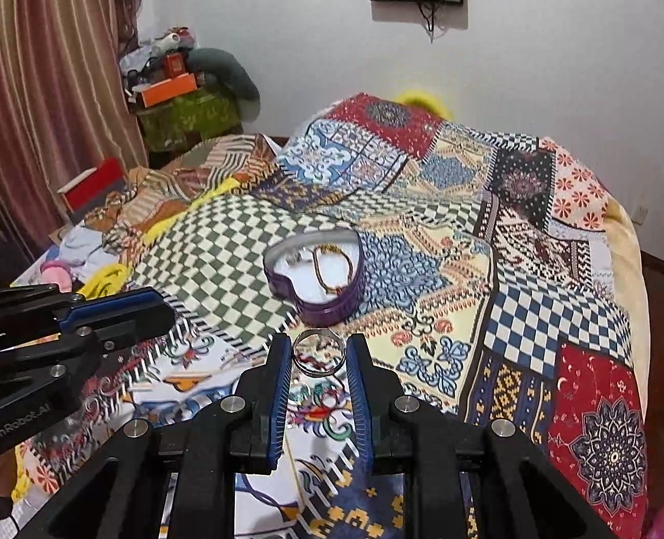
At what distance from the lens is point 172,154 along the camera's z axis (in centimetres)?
152.0

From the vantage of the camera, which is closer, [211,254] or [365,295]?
[365,295]

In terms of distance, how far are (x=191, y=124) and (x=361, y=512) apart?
1.709 metres

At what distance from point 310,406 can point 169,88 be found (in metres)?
1.612

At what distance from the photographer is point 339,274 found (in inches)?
11.88

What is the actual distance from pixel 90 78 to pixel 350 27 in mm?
1454

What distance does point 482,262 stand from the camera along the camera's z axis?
12.10 inches

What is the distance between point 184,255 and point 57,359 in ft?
0.911

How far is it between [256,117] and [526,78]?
1.468m

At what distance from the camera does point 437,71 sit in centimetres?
113.6

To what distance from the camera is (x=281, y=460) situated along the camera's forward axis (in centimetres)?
17.0

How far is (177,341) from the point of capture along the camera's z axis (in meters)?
0.275

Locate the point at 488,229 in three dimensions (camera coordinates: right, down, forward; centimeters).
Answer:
(21.8, -5.5, 40.1)

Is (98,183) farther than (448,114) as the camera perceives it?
No

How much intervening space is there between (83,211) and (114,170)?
0.225 meters

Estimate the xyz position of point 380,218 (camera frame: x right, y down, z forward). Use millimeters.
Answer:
(61, -64, 395)

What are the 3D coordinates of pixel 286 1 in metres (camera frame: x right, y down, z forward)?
(-0.199, -1.320, 1.134)

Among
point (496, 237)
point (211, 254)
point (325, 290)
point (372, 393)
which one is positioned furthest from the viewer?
point (496, 237)

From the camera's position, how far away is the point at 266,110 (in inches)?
64.41

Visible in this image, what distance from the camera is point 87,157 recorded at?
134.1 centimetres

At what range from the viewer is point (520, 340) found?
0.252 metres

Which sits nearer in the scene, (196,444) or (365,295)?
(196,444)

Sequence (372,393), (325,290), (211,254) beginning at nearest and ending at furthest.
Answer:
(372,393), (325,290), (211,254)
